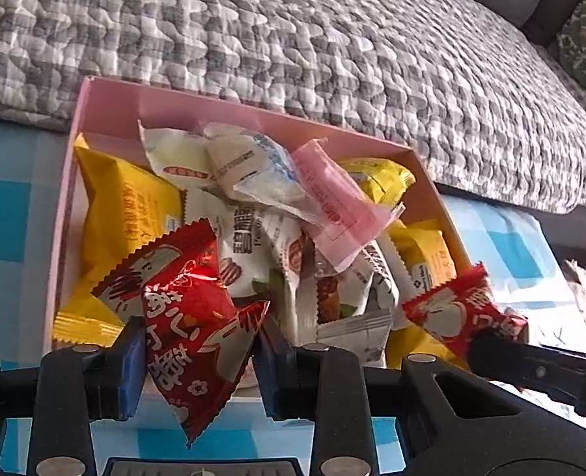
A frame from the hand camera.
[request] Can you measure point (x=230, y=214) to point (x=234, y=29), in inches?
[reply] 7.0
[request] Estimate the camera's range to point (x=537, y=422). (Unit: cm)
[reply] 7.2
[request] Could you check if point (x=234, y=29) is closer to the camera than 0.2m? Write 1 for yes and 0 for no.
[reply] 0
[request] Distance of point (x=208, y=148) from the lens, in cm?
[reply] 29.2
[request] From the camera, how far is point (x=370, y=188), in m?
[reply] 0.286
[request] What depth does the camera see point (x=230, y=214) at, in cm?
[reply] 24.2
